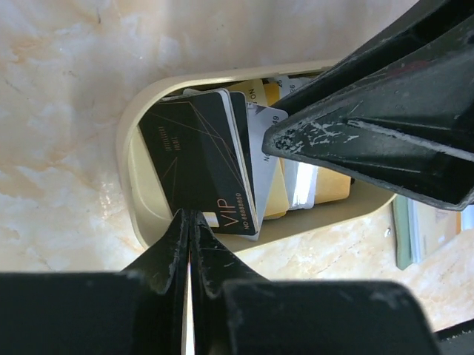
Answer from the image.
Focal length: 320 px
Input: Would a 10 centimeters advance of the gripper push its fingertips past the spot where they're even with the black VIP card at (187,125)? Answer yes or no.
Output: Yes
Input: Which side of the tan oval dish at (150,214) are the jaws on in the picture, left or right?
Output: right
Input: vertically in the picture, does the tan oval dish at (150,214) go down or up to reach the black VIP card?
Output: up
